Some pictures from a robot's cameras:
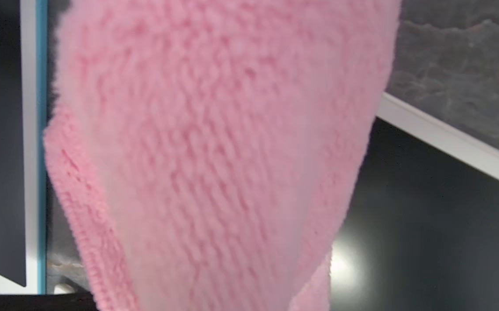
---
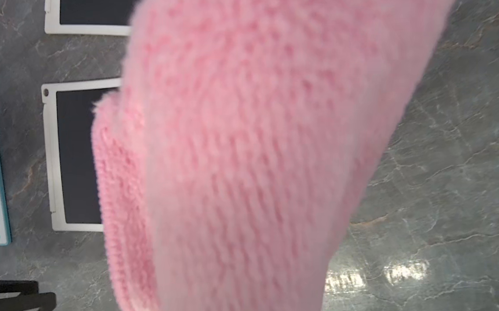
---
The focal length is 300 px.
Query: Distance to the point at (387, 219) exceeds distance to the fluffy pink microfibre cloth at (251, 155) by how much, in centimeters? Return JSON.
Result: {"estimate_cm": 19.2}
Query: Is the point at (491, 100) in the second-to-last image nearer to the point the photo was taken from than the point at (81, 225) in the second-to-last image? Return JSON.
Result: {"estimate": false}
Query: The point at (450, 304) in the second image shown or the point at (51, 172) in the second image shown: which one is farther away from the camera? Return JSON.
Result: {"estimate": "point at (51, 172) in the second image shown"}
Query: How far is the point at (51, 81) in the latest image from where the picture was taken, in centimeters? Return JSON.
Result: {"estimate_cm": 32.1}
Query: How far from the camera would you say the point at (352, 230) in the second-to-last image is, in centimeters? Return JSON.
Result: {"estimate_cm": 13.6}
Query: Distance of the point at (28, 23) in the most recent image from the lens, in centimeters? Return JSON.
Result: {"estimate_cm": 32.6}
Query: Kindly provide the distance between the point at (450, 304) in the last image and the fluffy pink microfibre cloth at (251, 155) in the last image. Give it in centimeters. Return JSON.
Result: {"estimate_cm": 26.3}
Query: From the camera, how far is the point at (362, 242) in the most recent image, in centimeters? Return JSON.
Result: {"estimate_cm": 25.0}
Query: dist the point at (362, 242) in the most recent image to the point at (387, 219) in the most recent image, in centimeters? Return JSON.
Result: {"estimate_cm": 2.6}
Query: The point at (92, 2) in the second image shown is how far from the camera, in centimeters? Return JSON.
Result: {"estimate_cm": 30.5}
